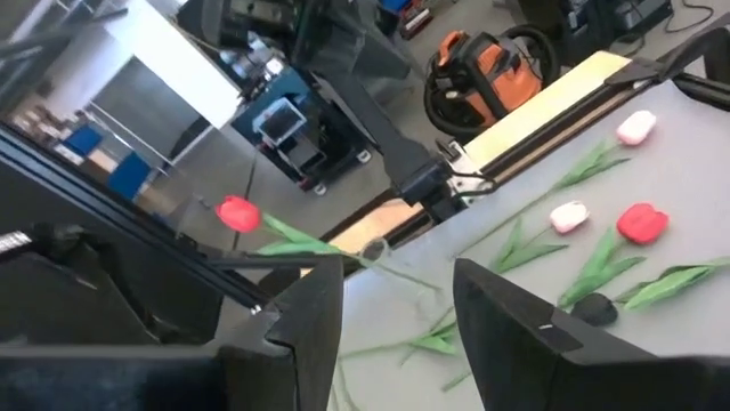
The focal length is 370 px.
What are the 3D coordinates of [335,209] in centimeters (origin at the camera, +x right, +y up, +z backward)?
(-21.2, -1.5, -255.3)

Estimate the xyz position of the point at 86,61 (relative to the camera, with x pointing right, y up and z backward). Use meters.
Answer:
(-3.099, 1.613, -4.041)

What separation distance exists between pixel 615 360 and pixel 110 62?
5269 millimetres

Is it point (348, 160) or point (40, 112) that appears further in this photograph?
point (40, 112)

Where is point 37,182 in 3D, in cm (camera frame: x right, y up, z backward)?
(-43.0, 3.3, -47.8)

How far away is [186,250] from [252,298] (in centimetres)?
14.4

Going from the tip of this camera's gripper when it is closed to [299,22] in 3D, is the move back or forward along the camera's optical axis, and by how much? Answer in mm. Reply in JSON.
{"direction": "forward", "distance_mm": 144}

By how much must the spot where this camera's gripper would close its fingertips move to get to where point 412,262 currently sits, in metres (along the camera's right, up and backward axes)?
(0.067, -0.074, -0.517)

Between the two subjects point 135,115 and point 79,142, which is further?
point 135,115

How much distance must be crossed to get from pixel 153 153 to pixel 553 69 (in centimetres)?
408.9

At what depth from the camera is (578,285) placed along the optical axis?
1.397 ft

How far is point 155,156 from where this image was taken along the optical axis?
4.174m

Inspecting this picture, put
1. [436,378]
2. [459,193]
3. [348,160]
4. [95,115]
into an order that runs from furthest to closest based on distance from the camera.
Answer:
[95,115], [348,160], [459,193], [436,378]

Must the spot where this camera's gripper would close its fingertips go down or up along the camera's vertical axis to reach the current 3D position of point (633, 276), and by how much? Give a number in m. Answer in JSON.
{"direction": "down", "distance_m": 0.058}

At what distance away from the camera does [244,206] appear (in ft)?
1.334

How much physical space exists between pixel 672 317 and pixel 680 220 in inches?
4.59

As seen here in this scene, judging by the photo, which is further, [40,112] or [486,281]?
[40,112]

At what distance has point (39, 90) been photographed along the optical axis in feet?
12.970

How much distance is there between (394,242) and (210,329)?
238.3 cm

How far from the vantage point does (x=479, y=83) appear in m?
1.600

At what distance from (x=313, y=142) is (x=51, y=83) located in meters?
3.346

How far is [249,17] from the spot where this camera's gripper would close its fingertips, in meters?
0.204

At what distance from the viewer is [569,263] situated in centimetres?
45.8

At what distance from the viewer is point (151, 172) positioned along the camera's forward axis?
4.126 m

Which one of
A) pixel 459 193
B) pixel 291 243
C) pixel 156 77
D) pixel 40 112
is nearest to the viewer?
pixel 291 243

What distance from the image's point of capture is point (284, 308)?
7.1 centimetres

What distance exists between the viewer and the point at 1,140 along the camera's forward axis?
1.452 feet
